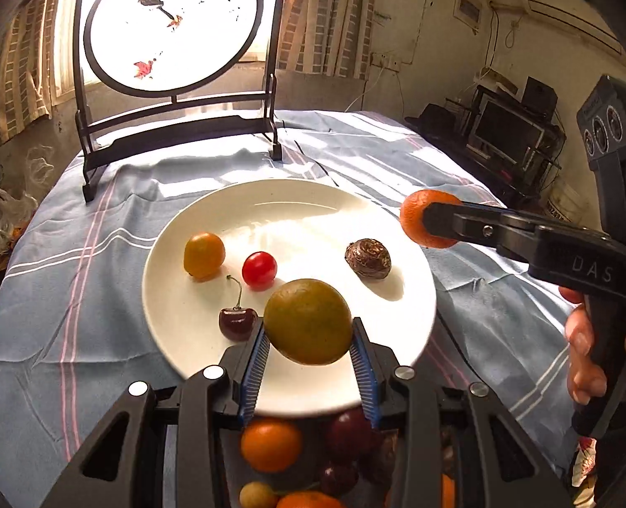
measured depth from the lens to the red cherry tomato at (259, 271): 207 millimeters
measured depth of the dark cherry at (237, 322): 171 millimeters
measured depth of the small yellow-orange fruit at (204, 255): 203 millimeters
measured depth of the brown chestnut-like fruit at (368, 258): 234 millimeters
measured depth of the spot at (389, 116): 1222 millimeters
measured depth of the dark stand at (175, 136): 370 millimeters
